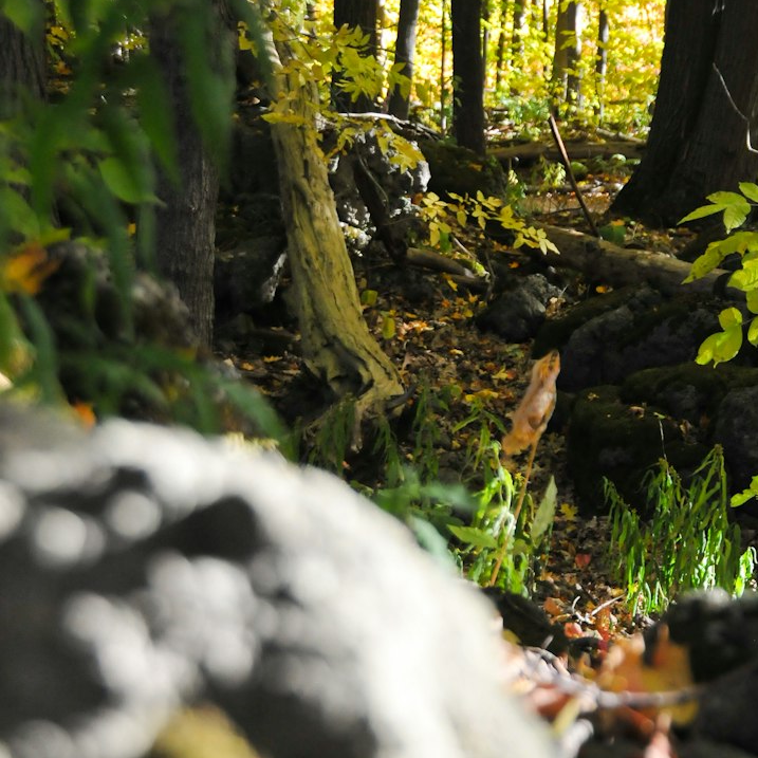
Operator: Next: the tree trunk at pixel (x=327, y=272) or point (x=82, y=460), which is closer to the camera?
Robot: point (x=82, y=460)
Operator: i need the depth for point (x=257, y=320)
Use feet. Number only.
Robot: 14.4
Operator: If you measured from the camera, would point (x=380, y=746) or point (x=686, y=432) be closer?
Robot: point (x=380, y=746)
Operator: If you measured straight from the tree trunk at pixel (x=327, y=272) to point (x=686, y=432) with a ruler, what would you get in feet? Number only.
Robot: 3.5
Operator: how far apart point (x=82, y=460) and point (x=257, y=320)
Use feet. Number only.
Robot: 10.2
